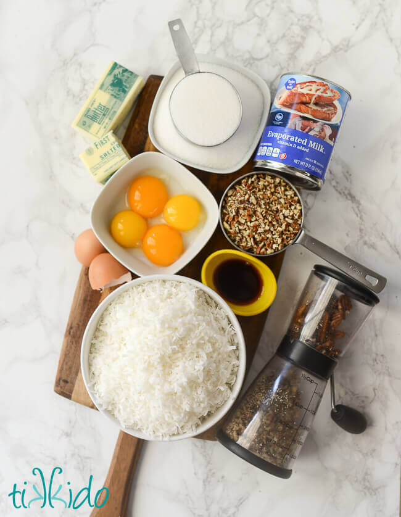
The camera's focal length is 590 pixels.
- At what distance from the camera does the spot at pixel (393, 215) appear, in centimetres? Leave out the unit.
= 64.7
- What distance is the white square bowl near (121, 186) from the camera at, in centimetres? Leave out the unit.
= 61.4
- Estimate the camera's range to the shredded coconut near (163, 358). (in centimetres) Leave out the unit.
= 52.4
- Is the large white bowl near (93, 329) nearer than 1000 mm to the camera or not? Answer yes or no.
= yes
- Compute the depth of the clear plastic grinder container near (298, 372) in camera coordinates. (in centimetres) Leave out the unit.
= 58.4
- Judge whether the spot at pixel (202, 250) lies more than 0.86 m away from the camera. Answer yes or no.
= no
